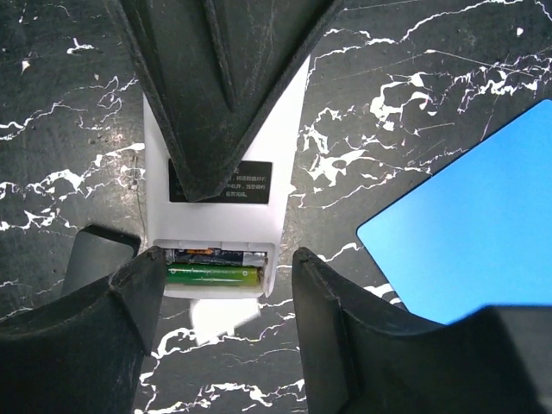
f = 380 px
(1) Which way should I jog the tool to line it up with the blue sheet located at 495,236, left or right?
Solution: I'd say right.
(2) Quick check: fingertips to the blue sheet located at 495,236, along the approach axis, how far?
Solution: About 7.3 centimeters.
(3) fingers to the dark battery located at 208,256 how far
Solution: I'd put it at 1.1 centimeters.
